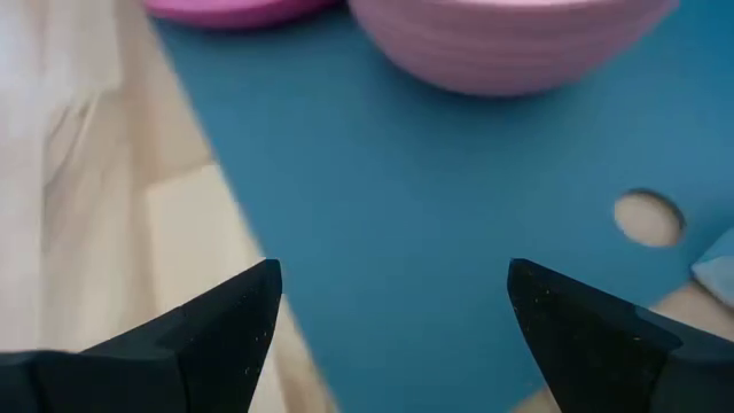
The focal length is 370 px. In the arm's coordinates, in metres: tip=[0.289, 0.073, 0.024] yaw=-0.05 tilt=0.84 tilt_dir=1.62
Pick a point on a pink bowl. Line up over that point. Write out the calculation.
Pink bowl: pixel (487, 47)
Going straight down, the gripper lands at: (401, 303)
Error right in the image ≈ 0.034 m
Error up in the image ≈ 0.073 m
Image right, in the arm's axes = (cos(yaw), sin(yaw)) = (cos(-0.05), sin(-0.05)) = (0.999, -0.050)
Image up, in the arm's axes = (-sin(yaw), cos(yaw)) = (0.050, 0.999)
Move = error right · image right + error up · image up = 0.034 · (0.999, -0.050) + 0.073 · (0.050, 0.999) = (0.038, 0.071) m
Target = tip + move = (0.289, 0.073) + (0.038, 0.071) = (0.327, 0.144) m
Distance to move = √(0.038² + 0.071²) = 0.081 m
Lined up already (within 0.02 m)? 0.081 ≥ 0.02, so no
